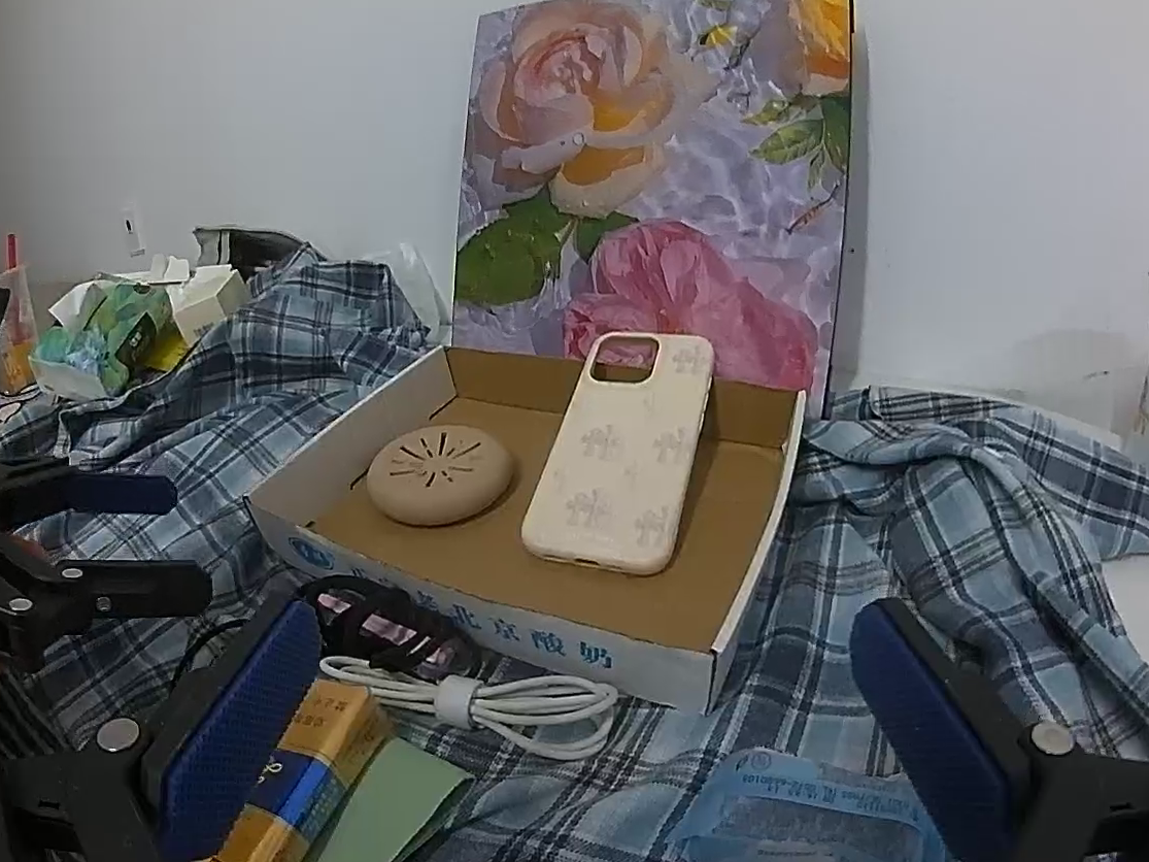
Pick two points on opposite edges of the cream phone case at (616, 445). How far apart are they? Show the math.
Real size ≈ 7.2 cm
Endpoints: (557, 433), (691, 462)
Size in pixels = √((691 − 557)² + (462 − 433)²) = 137 px
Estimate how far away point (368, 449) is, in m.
0.369
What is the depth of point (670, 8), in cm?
36.5
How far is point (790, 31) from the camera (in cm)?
32.8
